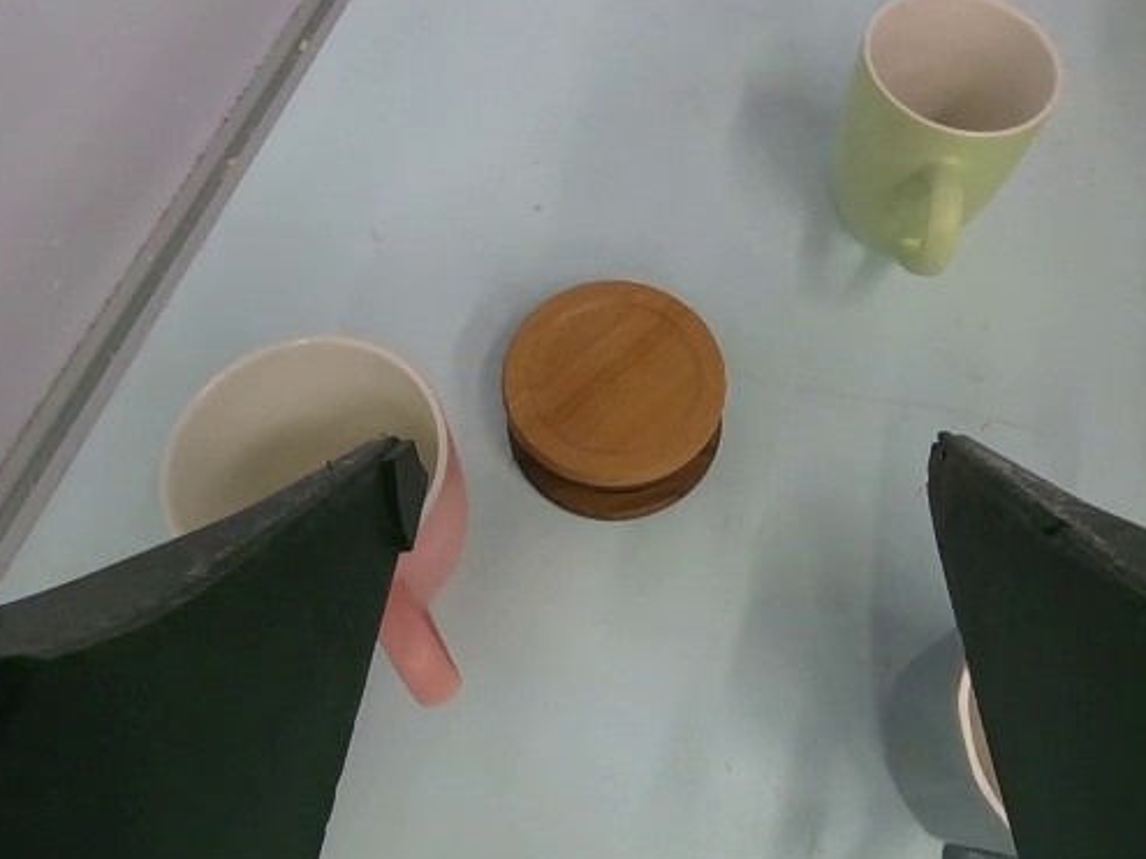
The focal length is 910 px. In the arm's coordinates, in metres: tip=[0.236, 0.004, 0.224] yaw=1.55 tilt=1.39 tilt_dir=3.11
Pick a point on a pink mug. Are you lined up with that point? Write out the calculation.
Pink mug: pixel (295, 406)
Where the gripper would land if lowered straight down: (643, 687)
Gap right in the picture ~ -0.118 m
Gap up in the picture ~ 0.075 m
Picture right, in the arm's axes = (cos(yaw), sin(yaw)) = (cos(1.55), sin(1.55)) = (0.021, 1.000)
Picture up, in the arm's axes = (-sin(yaw), cos(yaw)) = (-1.000, 0.021)
Move = gap right * picture right + gap up * picture up = -0.118 * (0.021, 1.000) + 0.075 * (-1.000, 0.021) = (-0.077, -0.116) m
Target = tip + move = (0.236, 0.004) + (-0.077, -0.116) = (0.159, -0.112) m
Distance to move = sqrt((-0.077)**2 + (-0.116)**2) = 0.139 m
Lined up (within 0.02 m)? 0.139 >= 0.02, so no
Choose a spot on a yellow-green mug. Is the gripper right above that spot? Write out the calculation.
Yellow-green mug: pixel (955, 84)
Where the gripper would land if lowered straight down: (643, 687)
Gap right in the picture ~ 0.136 m
Gap up in the picture ~ 0.248 m
Picture right, in the arm's axes = (cos(yaw), sin(yaw)) = (cos(1.55), sin(1.55)) = (0.021, 1.000)
Picture up, in the arm's axes = (-sin(yaw), cos(yaw)) = (-1.000, 0.021)
Move = gap right * picture right + gap up * picture up = 0.136 * (0.021, 1.000) + 0.248 * (-1.000, 0.021) = (-0.245, 0.141) m
Target = tip + move = (0.236, 0.004) + (-0.245, 0.141) = (-0.009, 0.145) m
Distance to move = sqrt((-0.245)**2 + 0.141**2) = 0.283 m
Lined up (within 0.02 m)? 0.283 >= 0.02, so no
